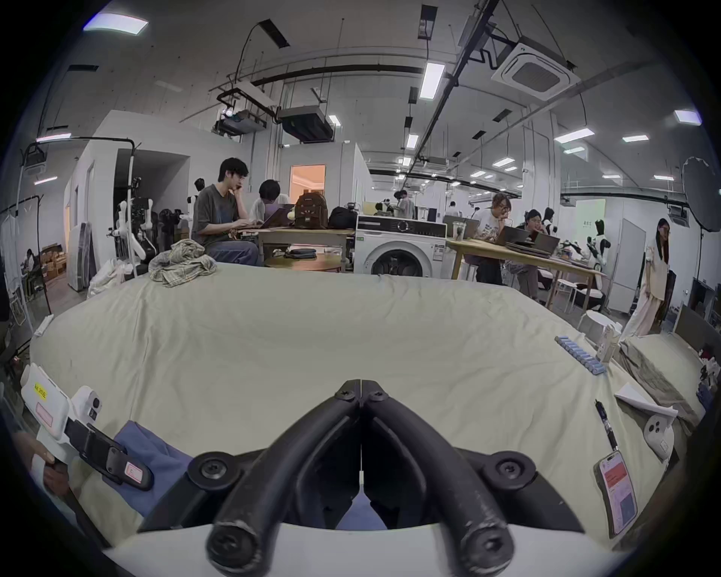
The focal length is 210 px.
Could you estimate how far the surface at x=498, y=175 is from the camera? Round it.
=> 21 ft.
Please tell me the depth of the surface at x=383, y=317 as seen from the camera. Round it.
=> 2 ft.
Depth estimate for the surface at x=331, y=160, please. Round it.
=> 18 ft.
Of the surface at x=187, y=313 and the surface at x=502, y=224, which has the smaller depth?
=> The surface at x=187, y=313.
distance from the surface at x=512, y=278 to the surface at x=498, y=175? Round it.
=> 23 ft.
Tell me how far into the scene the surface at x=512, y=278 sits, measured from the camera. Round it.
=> 7 ft.
